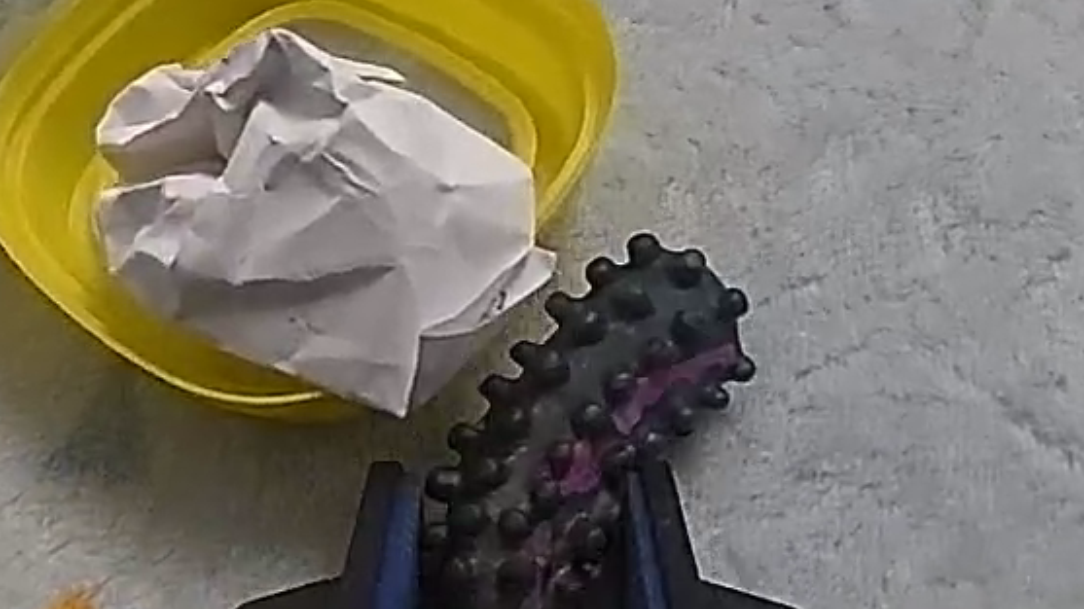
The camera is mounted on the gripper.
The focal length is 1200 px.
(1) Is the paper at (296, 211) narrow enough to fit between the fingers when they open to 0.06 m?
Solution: yes
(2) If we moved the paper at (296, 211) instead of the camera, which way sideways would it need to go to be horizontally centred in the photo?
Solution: right
